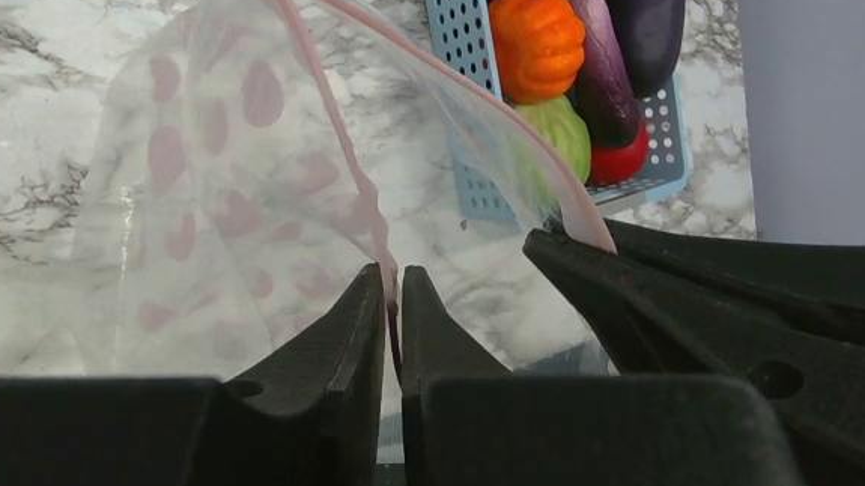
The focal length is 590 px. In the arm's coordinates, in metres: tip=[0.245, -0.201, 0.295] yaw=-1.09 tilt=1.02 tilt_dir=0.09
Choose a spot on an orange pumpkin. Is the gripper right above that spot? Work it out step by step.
Orange pumpkin: pixel (534, 26)
Going straight down, the gripper lands at: (187, 245)
Offset right in the picture ~ 0.202 m
Offset up in the picture ~ 0.147 m
Picture right, in the arm's axes = (cos(yaw), sin(yaw)) = (cos(-1.09), sin(-1.09)) = (0.462, -0.887)
Picture up, in the arm's axes = (-sin(yaw), cos(yaw)) = (0.887, 0.462)
Move = offset right * picture right + offset up * picture up = 0.202 * (0.462, -0.887) + 0.147 * (0.887, 0.462) = (0.224, -0.111) m
Goal = tip + move = (0.245, -0.201) + (0.224, -0.111) = (0.469, -0.312) m
Distance to move = sqrt(0.224**2 + (-0.111)**2) = 0.250 m
Lined up (within 0.02 m)? 0.250 >= 0.02, so no
